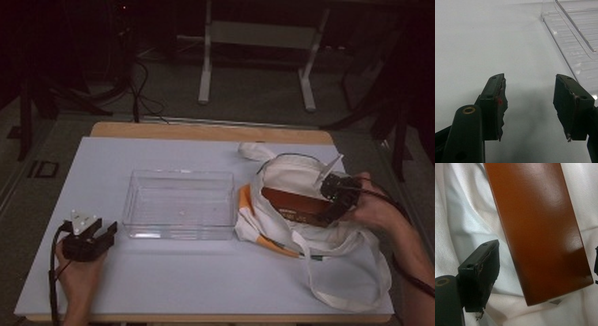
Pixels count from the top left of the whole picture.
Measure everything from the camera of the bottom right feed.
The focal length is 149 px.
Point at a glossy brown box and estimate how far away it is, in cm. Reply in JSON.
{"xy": [538, 230], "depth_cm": 10.0}
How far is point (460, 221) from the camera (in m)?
0.152
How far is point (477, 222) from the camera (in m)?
0.150
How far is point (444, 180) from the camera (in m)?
0.140
